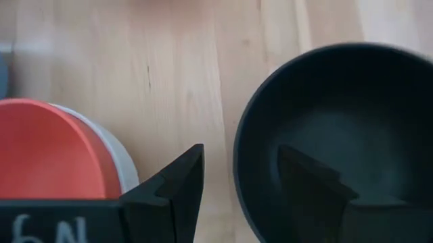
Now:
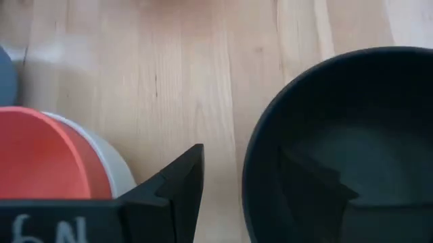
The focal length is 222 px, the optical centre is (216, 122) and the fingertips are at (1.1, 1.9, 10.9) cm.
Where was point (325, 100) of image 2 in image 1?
[303, 89]
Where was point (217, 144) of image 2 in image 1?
[208, 130]
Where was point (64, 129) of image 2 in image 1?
[73, 119]
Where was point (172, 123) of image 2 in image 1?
[166, 111]
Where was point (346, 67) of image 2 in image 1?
[319, 61]
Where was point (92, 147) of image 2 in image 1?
[98, 136]
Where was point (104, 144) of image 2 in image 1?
[107, 131]
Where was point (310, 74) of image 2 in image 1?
[289, 67]
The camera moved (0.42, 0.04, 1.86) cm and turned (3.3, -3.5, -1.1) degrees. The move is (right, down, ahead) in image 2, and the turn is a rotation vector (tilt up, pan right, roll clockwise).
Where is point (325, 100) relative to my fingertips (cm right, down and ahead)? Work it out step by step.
Match in image 1: (303, 89)
Lens distortion: small
Without the rotation = (303, 89) rotated by (-3.3, 3.5, 1.1) degrees = (319, 103)
Parallax in x = 319 − 325 = -6 px, too small to triangulate
Depth ≈ 13.3 cm
Right of the camera = (x − centre x) × depth ÷ focal length = (325 − 216) × 13.3 ÷ 222 = 6.5 cm
Down from the camera = (y − centre y) × depth ÷ focal length = (100 − 122) × 13.3 ÷ 222 = -1.3 cm
From the fingertips = (right, down, depth) − fingertips = (6.5, -1.3, 13.3) − (1.1, 1.9, 10.9) = (5.4, -3.2, 2.4) cm
Would closing now pinch that exact spot? no
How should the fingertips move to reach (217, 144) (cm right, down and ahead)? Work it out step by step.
Match in image 1: (208, 130)
Lens distortion: small
Without the rotation = (208, 130) rotated by (-3.3, 3.5, 1.1) degrees = (221, 143)
Parallax in x = 221 − 217 = 4 px, too small to triangulate
Depth ≈ 19.4 cm
Right of the camera = (x − centre x) × depth ÷ focal length = (217 − 216) × 19.4 ÷ 222 = 0.1 cm
Down from the camera = (y − centre y) × depth ÷ focal length = (144 − 122) × 19.4 ÷ 222 = 1.9 cm
From the fingertips = (right, down, depth) − fingertips = (0.1, 1.9, 19.4) − (1.1, 1.9, 10.9) = (-1.0, 0.0, 8.5) cm
Would closing now pinch that exact spot? no
